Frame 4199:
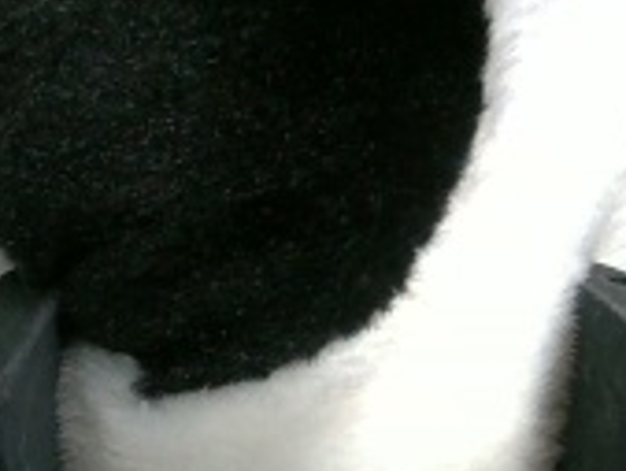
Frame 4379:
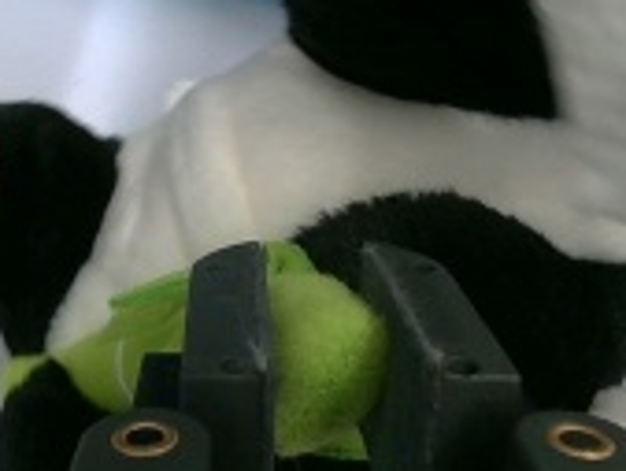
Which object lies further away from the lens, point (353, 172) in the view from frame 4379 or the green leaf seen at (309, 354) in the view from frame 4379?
point (353, 172) in the view from frame 4379

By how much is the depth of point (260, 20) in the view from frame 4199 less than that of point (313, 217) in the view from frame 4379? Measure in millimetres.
49 mm

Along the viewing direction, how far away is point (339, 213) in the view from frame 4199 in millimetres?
around 104 mm

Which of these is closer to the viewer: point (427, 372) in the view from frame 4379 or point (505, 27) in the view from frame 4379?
point (427, 372) in the view from frame 4379

